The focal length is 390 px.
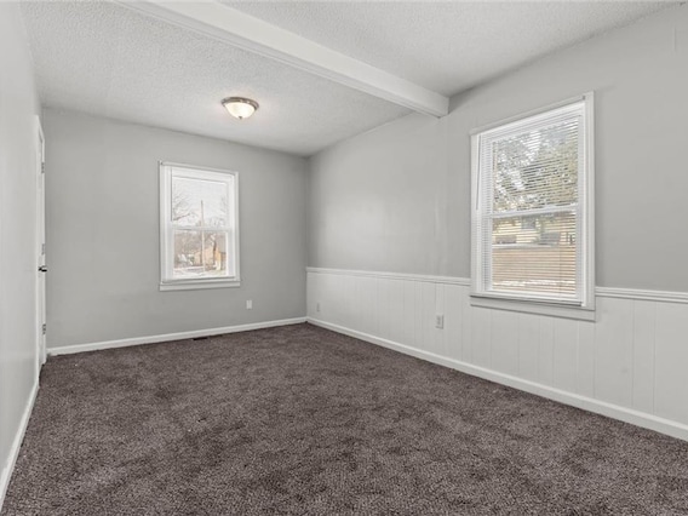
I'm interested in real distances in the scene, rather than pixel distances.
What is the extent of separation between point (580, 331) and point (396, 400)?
1375 millimetres

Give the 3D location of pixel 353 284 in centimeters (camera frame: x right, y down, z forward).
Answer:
(12, 33, 488)

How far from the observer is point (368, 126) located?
14.8ft

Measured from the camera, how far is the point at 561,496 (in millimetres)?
1682

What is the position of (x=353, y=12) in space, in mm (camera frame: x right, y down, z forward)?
(59, -1520, 2409)

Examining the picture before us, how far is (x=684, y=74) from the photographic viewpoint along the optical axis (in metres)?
2.19

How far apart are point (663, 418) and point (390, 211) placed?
2.88m

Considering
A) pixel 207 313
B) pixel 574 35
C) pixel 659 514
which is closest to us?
pixel 659 514

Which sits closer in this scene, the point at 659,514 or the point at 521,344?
the point at 659,514

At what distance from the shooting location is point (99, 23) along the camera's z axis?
2.55 meters

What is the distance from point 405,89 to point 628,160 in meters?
1.78

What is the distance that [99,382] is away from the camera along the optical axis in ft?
10.6

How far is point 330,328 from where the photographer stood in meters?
5.25

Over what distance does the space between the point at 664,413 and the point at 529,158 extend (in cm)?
191

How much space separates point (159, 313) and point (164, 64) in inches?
109

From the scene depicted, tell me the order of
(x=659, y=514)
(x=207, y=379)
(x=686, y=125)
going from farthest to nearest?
(x=207, y=379) → (x=686, y=125) → (x=659, y=514)

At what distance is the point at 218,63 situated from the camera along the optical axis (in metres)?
3.01

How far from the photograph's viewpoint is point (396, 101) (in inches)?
132

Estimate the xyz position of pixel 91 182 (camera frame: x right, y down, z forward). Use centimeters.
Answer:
(-267, -80, 422)

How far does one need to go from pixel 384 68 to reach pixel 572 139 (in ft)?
5.00

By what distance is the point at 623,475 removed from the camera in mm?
1831

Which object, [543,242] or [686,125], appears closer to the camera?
[686,125]

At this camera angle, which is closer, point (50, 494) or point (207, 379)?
point (50, 494)
